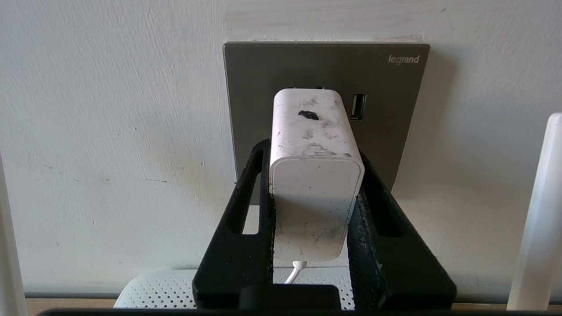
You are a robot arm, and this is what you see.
At its longest, the white adapter measures roughly 7.4 centimetres.
Comparing the white adapter with the wall socket, the nearer to the camera is the white adapter.
Width-wise, the white adapter comes in at 3.0 centimetres.
